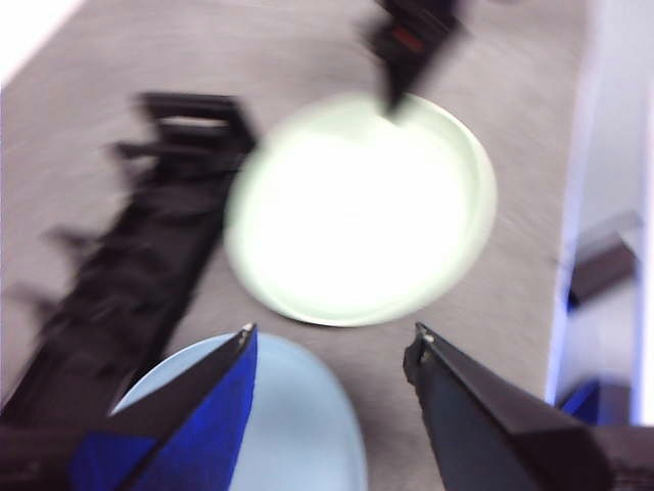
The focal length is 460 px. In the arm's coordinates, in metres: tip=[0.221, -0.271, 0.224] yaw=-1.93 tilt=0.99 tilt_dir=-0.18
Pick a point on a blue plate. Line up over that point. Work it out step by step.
Blue plate: pixel (307, 429)
Where the gripper would land: (426, 471)
Gap right in the image ≈ -0.082 m
Gap up in the image ≈ 0.031 m
Image right, in the arm's axes = (cos(yaw), sin(yaw)) = (cos(-1.93), sin(-1.93)) = (-0.352, -0.936)
Image up, in the arm's axes = (-sin(yaw), cos(yaw)) = (0.936, -0.352)
Move = gap right * image right + gap up * image up = -0.082 * (-0.352, -0.936) + 0.031 * (0.936, -0.352) = (0.058, 0.066) m
Target = tip + move = (0.221, -0.271) + (0.058, 0.066) = (0.279, -0.205) m
Distance to move = sqrt(0.058^2 + 0.066^2) = 0.088 m
Lined up already (within 0.02 m)? 0.088 >= 0.02, so no
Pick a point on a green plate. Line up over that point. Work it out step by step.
Green plate: pixel (357, 211)
Where the gripper would land: (426, 471)
Gap right in the image ≈ -0.034 m
Gap up in the image ≈ 0.209 m
Image right, in the arm's axes = (cos(yaw), sin(yaw)) = (cos(-1.93), sin(-1.93)) = (-0.352, -0.936)
Image up, in the arm's axes = (-sin(yaw), cos(yaw)) = (0.936, -0.352)
Move = gap right * image right + gap up * image up = -0.034 * (-0.352, -0.936) + 0.209 * (0.936, -0.352) = (0.208, -0.042) m
Target = tip + move = (0.221, -0.271) + (0.208, -0.042) = (0.429, -0.313) m
Distance to move = sqrt(0.208^2 + (-0.042)^2) = 0.212 m
Lined up already (within 0.02 m)? 0.212 >= 0.02, so no
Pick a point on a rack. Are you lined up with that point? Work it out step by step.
Rack: pixel (123, 257)
Where the gripper would land: (426, 471)
Gap right in the image ≈ -0.250 m
Gap up in the image ≈ 0.185 m
Image right, in the arm's axes = (cos(yaw), sin(yaw)) = (cos(-1.93), sin(-1.93)) = (-0.352, -0.936)
Image up, in the arm's axes = (-sin(yaw), cos(yaw)) = (0.936, -0.352)
Move = gap right * image right + gap up * image up = -0.250 * (-0.352, -0.936) + 0.185 * (0.936, -0.352) = (0.261, 0.169) m
Target = tip + move = (0.221, -0.271) + (0.261, 0.169) = (0.482, -0.102) m
Distance to move = sqrt(0.261^2 + 0.169^2) = 0.311 m
Lined up (within 0.02 m)? 0.311 >= 0.02, so no
